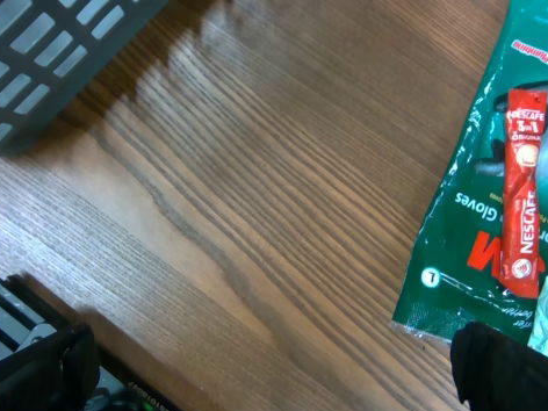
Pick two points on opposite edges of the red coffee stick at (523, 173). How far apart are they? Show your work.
Physical size ≈ 15.4 cm
Opposite edges: (518, 295), (527, 90)
Size in the image = √((527 − 518)² + (295 − 90)²) = 205 px
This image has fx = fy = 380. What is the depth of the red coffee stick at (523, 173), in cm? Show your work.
Distance from the camera = focal length × physical size ÷ size in the image = 380 × 15.4 ÷ 205 = 28.5 cm
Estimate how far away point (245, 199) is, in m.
0.300
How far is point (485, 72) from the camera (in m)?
0.294
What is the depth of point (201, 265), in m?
0.298
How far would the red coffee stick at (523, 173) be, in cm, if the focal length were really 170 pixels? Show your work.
Distance from the camera = focal length × physical size ÷ size in the image = 170 × 15.4 ÷ 205 = 12.8 cm
